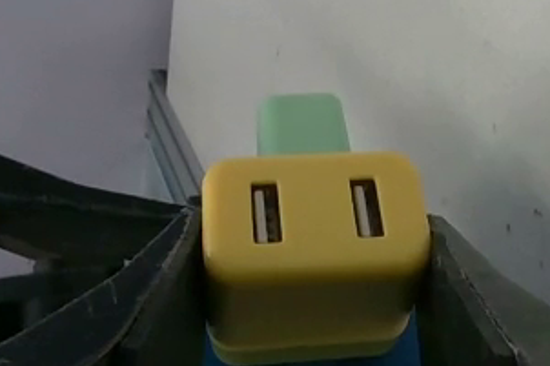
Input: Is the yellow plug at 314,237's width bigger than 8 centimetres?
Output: No
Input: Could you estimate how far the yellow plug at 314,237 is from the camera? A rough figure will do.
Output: 12 centimetres
